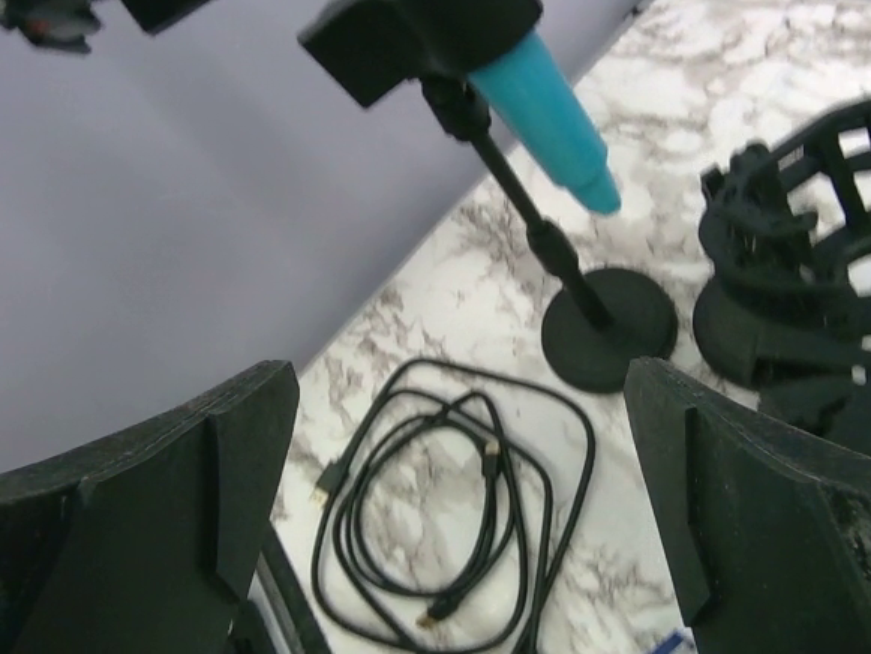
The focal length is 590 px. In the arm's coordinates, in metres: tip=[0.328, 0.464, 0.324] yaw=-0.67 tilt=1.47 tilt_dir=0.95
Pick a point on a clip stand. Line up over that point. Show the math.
Clip stand: pixel (381, 38)
Where the gripper would land: (687, 560)
Offset right in the image: about -0.033 m
Offset up in the image: about 0.154 m
Image right, in the arm's axes = (cos(yaw), sin(yaw)) = (cos(-0.67), sin(-0.67)) = (0.784, -0.621)
Image up, in the arm's axes = (-sin(yaw), cos(yaw)) = (0.621, 0.784)
Move = offset right * image right + offset up * image up = -0.033 * (0.784, -0.621) + 0.154 * (0.621, 0.784) = (0.070, 0.141) m
Target = tip + move = (0.328, 0.464) + (0.070, 0.141) = (0.398, 0.605) m
Distance to move = sqrt(0.070^2 + 0.141^2) = 0.157 m
Lined up before the move (within 0.02 m)? 0.157 >= 0.02, so no
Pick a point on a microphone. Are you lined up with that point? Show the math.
Microphone: pixel (525, 84)
Where the gripper would land: (687, 560)
Offset right in the image: about 0.015 m (measured in the arm's xy plane; from this camera angle, the point appears left of the landing spot)
Offset up in the image: about 0.138 m
Image right, in the arm's axes = (cos(yaw), sin(yaw)) = (cos(-0.67), sin(-0.67)) = (0.784, -0.621)
Image up, in the arm's axes = (-sin(yaw), cos(yaw)) = (0.621, 0.784)
Move = offset right * image right + offset up * image up = 0.015 * (0.784, -0.621) + 0.138 * (0.621, 0.784) = (0.097, 0.099) m
Target = tip + move = (0.328, 0.464) + (0.097, 0.099) = (0.425, 0.563) m
Distance to move = sqrt(0.097^2 + 0.099^2) = 0.139 m
Lined up (within 0.02 m)? 0.139 >= 0.02, so no
